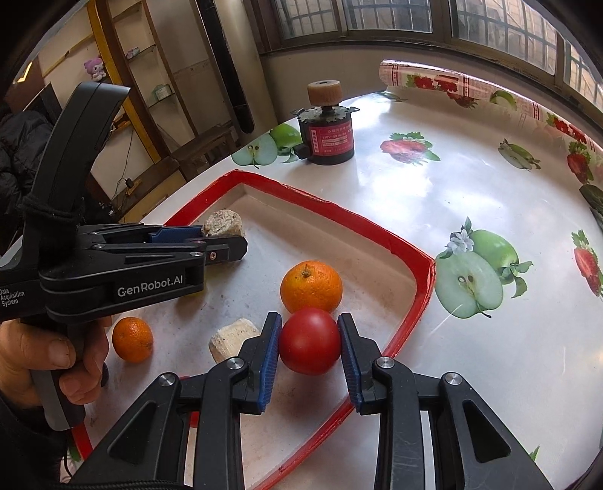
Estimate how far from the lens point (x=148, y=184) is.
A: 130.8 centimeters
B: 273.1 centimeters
A

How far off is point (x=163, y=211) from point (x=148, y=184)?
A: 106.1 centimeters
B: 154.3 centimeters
B

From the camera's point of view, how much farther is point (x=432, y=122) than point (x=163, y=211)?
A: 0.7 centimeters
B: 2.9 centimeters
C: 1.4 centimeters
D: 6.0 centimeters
D

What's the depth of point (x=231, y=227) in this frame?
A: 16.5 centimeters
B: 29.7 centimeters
A

